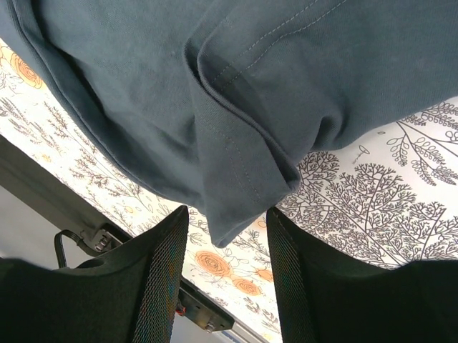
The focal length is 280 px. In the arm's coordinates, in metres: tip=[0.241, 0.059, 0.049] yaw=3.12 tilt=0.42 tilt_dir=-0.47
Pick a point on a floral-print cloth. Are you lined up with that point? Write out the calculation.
Floral-print cloth: at (376, 198)
Where the gripper would land: (229, 206)
Error right in the image ~ 0.074 m
Error up in the image ~ 0.001 m
Image right, in the arm's axes = (cos(yaw), sin(yaw)) = (cos(3.12), sin(3.12)) = (-1.000, 0.022)
Image up, in the arm's axes = (-sin(yaw), cos(yaw)) = (-0.022, -1.000)
Move = error right * image right + error up * image up = 0.074 * (-1.000, 0.022) + 0.001 * (-0.022, -1.000) = (-0.074, 0.001) m
Goal = tip + move = (0.241, 0.059) + (-0.074, 0.001) = (0.167, 0.060) m
Distance to move = sqrt((-0.074)**2 + 0.001**2) = 0.074 m
Lined up (within 0.02 m)? 0.074 >= 0.02, so no
